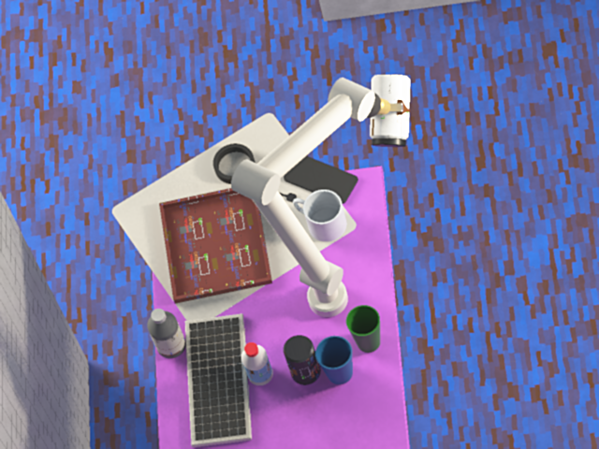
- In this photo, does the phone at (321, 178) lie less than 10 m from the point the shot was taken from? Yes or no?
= yes
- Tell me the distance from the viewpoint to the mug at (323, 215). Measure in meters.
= 5.26
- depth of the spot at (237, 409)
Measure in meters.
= 5.05
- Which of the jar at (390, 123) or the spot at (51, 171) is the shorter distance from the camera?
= jar at (390, 123)
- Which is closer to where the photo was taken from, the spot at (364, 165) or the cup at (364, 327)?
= cup at (364, 327)
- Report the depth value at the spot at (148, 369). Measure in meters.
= 6.07
